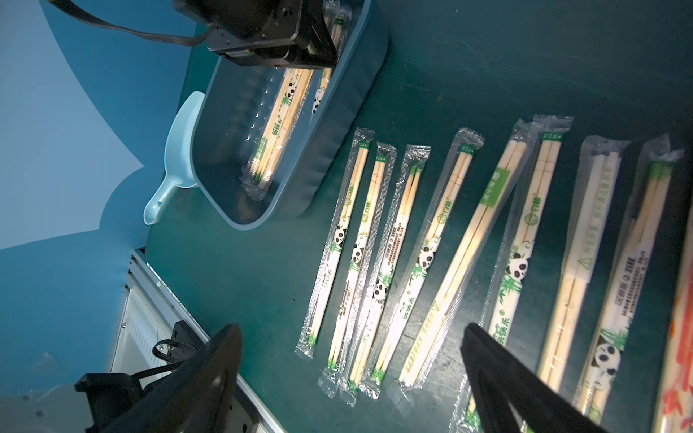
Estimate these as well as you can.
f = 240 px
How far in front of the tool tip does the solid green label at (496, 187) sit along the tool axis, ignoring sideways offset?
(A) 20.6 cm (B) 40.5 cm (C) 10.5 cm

C

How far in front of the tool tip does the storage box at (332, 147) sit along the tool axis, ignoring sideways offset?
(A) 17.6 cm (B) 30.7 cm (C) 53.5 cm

A

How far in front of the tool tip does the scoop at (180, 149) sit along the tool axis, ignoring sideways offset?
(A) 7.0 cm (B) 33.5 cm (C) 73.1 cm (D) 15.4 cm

B

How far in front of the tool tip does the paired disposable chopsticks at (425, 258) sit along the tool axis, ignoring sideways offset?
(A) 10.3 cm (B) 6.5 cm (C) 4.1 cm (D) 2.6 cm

A

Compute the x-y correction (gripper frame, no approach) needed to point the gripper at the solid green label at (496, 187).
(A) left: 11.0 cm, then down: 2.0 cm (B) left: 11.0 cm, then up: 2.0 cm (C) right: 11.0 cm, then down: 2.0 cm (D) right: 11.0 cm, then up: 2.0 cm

D

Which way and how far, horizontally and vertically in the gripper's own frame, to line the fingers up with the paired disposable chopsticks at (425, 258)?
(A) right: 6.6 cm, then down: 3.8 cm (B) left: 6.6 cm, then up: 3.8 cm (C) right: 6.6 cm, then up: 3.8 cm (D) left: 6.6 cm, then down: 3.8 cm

A

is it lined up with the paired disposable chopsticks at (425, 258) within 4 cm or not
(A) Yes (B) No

B

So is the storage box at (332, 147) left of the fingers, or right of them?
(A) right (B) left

B

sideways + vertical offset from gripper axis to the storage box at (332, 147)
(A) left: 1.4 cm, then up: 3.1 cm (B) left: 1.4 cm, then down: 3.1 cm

A

